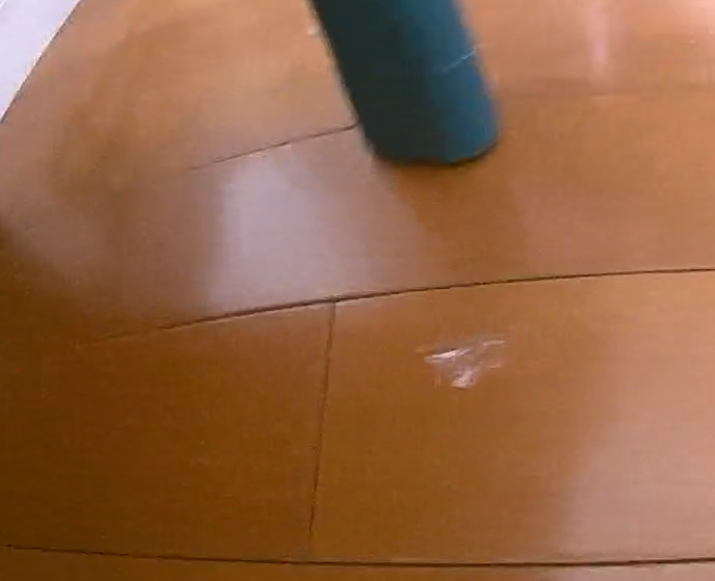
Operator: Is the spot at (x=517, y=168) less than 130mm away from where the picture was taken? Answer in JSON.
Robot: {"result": false}
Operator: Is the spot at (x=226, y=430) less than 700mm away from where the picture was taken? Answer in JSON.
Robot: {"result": true}
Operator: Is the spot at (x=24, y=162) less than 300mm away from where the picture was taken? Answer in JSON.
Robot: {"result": false}
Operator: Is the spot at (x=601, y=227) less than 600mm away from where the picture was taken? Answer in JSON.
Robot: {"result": true}
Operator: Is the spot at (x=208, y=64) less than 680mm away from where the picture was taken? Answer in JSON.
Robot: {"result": true}
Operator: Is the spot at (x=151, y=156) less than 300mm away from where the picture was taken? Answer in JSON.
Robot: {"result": false}
